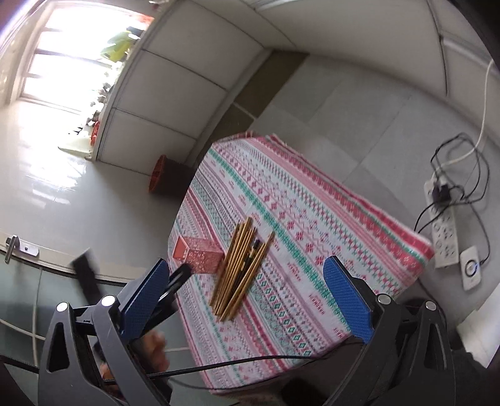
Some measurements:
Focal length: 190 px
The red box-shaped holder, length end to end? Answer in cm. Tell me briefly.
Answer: My estimate is 13.2 cm.
